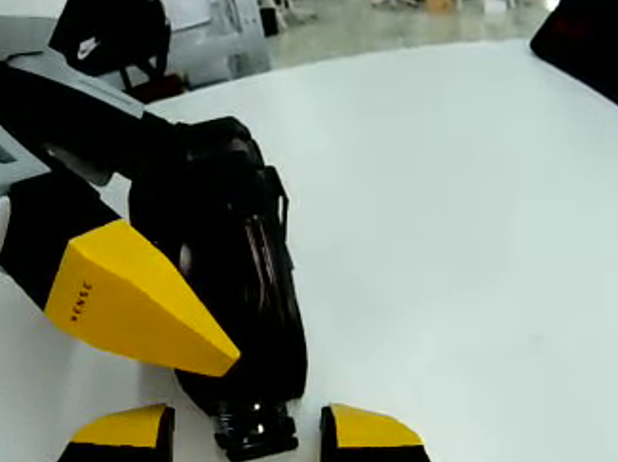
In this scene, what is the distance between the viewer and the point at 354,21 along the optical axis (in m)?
3.406

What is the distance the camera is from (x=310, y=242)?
209 millimetres

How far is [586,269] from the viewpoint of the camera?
16.9 centimetres

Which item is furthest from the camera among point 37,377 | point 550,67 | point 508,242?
point 550,67

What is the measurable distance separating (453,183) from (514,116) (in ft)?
0.389

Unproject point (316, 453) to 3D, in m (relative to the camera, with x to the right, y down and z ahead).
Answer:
(0.005, 0.078, 0.126)

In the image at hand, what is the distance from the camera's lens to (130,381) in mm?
153

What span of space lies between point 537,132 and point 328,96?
18.9 cm

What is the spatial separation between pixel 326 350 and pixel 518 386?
0.263ft

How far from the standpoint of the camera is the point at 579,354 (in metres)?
0.137

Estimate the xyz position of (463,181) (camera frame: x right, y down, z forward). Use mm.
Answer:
(95, -29, 233)

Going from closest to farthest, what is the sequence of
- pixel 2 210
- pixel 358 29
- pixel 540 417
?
1. pixel 2 210
2. pixel 540 417
3. pixel 358 29

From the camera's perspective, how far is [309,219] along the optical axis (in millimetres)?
222

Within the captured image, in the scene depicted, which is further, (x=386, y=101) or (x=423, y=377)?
(x=386, y=101)

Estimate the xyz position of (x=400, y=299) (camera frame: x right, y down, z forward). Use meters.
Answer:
(0.041, 0.030, 0.174)

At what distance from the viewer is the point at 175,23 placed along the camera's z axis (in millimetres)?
925

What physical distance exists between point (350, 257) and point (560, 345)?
4.29 inches

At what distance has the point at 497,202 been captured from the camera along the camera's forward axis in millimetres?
215

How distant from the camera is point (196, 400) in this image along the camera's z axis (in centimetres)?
12.6

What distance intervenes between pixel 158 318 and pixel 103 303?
0.013 m

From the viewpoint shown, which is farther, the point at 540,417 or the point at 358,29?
the point at 358,29

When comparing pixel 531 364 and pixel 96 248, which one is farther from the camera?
pixel 531 364

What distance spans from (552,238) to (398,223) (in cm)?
8.8
